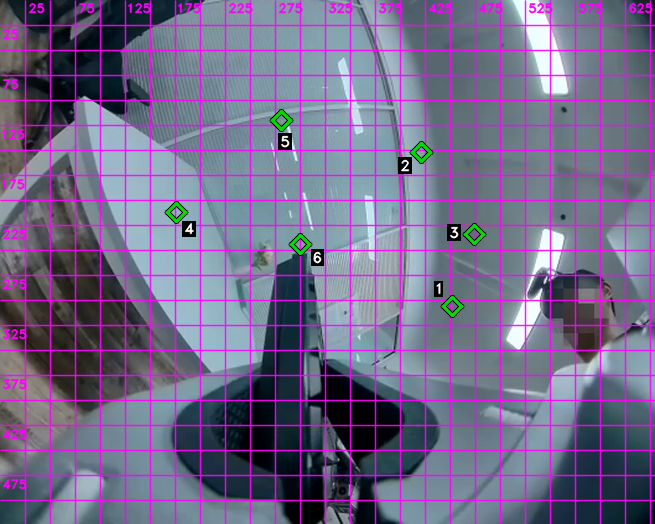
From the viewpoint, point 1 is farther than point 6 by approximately 1.0 m.
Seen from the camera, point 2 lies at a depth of 1.6 m.
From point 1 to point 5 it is 2.9 m.
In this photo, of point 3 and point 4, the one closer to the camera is point 4.
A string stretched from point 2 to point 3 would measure 1.1 m.
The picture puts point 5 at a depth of 1.1 m.
